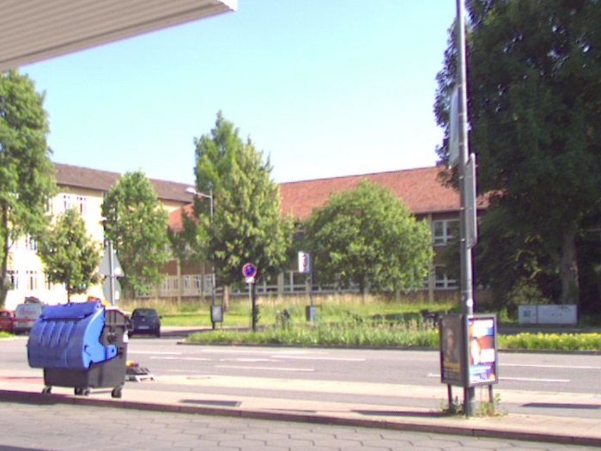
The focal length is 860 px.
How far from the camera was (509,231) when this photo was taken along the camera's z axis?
47313 mm

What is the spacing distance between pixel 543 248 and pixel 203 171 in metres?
23.5

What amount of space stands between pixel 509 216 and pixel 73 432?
34.8m

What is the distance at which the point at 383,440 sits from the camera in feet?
30.4

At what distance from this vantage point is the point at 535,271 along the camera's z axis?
1815 inches

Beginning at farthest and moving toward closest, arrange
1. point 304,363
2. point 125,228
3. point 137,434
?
point 125,228, point 304,363, point 137,434

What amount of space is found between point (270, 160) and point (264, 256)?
461 centimetres

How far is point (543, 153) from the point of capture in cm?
3862

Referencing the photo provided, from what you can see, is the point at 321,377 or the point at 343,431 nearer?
the point at 343,431

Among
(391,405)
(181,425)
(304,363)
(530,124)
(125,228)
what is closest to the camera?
(181,425)

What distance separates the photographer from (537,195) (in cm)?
4084

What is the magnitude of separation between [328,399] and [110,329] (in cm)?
397

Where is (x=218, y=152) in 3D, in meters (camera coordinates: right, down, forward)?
(-6.07, -5.17, 62.59)

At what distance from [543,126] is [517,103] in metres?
1.47

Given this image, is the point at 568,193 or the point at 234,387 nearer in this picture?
the point at 234,387

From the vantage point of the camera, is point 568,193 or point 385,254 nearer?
point 568,193

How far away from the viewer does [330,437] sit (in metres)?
9.48

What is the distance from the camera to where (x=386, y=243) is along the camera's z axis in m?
61.0

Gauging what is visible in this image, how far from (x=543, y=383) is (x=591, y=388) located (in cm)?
112

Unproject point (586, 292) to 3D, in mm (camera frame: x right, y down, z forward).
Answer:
(14123, 3356, 45771)

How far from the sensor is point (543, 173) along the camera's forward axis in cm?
3783

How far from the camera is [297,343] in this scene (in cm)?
2930

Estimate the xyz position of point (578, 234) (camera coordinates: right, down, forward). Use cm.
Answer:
(1279, 54, 4281)
